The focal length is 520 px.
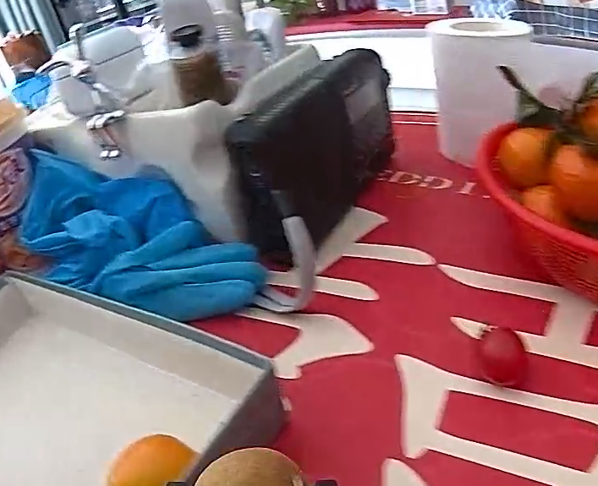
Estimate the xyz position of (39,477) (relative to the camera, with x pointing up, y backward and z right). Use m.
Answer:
(-0.101, -0.195, -0.117)

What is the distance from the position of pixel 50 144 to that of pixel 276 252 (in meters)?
0.179

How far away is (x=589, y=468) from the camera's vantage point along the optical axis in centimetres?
15.8

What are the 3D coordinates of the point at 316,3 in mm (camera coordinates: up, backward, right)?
(851, -1706, 76)

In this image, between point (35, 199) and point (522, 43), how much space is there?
1.090 ft

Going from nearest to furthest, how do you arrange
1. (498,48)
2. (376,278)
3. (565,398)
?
(565,398)
(376,278)
(498,48)

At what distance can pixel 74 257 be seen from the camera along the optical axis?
0.303m

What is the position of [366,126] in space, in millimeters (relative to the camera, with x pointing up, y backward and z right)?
(77, -334, 44)

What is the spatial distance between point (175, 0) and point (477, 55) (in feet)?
0.613

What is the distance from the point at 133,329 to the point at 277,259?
0.306 feet

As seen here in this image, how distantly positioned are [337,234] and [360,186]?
44mm

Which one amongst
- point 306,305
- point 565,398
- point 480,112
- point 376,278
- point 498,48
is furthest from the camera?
point 480,112

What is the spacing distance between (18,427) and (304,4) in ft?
5.810

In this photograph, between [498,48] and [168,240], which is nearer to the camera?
[168,240]

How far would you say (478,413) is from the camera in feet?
0.621

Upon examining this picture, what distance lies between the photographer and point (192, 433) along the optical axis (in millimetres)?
203

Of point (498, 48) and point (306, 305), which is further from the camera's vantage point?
point (498, 48)

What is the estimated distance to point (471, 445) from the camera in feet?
0.582

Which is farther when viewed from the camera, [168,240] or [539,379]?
[168,240]

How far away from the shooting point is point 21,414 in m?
0.231

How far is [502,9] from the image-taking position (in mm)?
1254

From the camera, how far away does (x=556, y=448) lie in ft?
0.550

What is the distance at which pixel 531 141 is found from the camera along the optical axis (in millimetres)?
252
